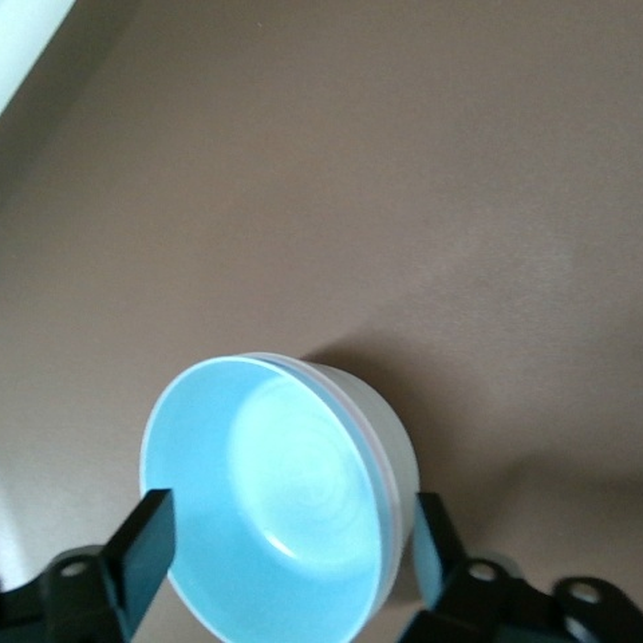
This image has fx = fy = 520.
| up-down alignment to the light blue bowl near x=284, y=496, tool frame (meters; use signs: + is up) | -0.034 |
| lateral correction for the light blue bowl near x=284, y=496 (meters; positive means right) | -0.011 |
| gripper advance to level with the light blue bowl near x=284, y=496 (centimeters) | 8.4 |
